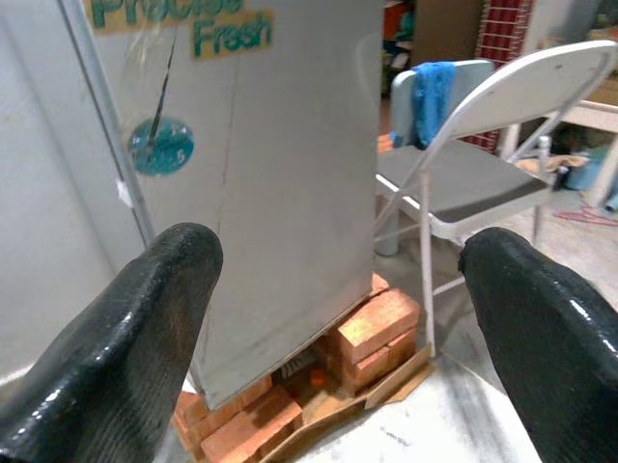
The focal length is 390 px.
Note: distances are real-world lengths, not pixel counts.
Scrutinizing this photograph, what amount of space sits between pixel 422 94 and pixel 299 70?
24.82 inches

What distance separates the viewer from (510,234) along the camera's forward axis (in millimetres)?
91

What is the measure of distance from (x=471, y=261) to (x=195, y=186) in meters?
0.441

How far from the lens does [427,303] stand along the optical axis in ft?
3.149

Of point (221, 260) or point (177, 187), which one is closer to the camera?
point (221, 260)

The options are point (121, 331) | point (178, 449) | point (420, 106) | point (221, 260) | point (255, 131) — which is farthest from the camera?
point (420, 106)

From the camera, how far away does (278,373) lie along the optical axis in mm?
989

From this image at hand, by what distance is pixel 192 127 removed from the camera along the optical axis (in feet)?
1.509

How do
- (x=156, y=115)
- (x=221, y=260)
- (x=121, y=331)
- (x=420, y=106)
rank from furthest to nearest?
(x=420, y=106) > (x=156, y=115) > (x=221, y=260) > (x=121, y=331)

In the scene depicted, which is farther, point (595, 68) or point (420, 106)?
point (420, 106)

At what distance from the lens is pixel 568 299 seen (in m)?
0.067

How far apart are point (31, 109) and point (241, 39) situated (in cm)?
56.3

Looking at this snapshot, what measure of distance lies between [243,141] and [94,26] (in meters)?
0.206

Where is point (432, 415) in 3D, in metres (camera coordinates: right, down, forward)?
(0.291, 0.436, 0.907)

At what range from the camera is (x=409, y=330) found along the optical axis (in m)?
0.947

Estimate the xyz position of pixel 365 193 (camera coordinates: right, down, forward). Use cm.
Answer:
(11.5, -7.1, 77.6)

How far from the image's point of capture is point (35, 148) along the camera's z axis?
79.7cm

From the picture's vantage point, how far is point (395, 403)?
937 mm

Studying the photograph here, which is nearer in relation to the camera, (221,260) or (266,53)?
(221,260)

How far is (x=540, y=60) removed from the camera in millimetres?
679

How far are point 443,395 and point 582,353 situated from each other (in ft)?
3.301

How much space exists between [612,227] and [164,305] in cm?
186.1

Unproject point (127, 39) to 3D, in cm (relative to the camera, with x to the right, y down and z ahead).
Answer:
(-17.7, -18.7, 38.1)
